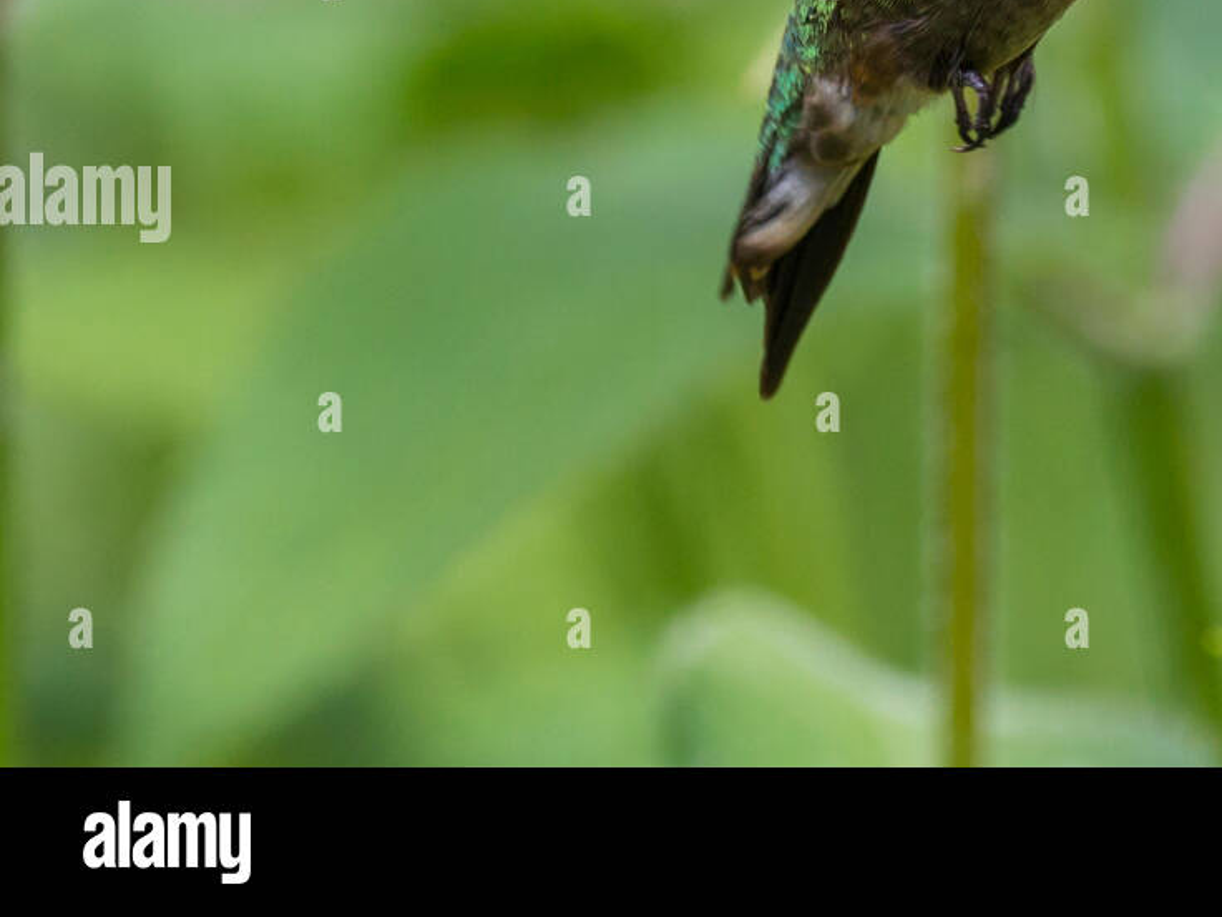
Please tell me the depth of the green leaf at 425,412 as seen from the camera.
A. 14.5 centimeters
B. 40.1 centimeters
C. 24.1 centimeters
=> B
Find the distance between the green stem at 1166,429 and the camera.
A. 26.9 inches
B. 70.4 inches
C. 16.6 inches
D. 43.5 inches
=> C
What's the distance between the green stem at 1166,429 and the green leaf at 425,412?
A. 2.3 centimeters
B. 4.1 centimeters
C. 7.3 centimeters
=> C
